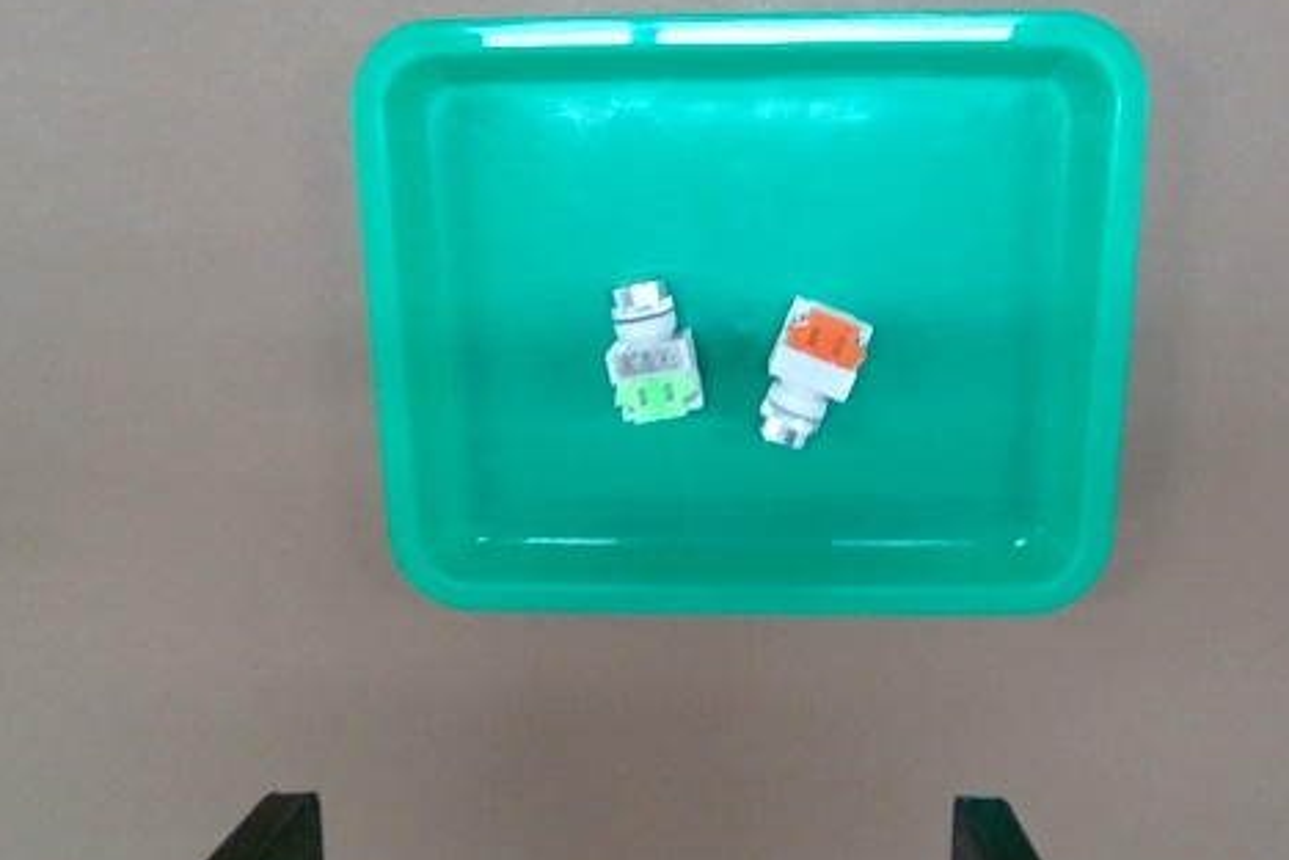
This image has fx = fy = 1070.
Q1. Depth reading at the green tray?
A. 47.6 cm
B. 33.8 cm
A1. A

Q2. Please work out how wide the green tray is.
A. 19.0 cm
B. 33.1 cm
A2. B

